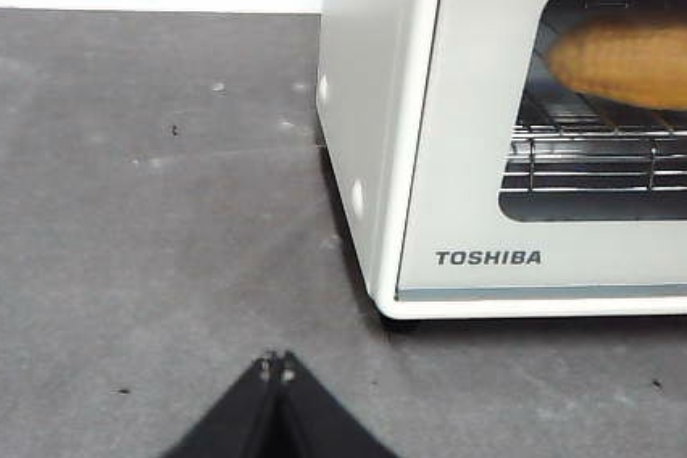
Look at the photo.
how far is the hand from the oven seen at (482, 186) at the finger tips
That's about 164mm.

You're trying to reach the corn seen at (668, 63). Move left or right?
Hmm, right.

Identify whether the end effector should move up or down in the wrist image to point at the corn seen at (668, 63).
Shift up.

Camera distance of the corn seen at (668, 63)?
Roughly 243mm from the viewpoint.

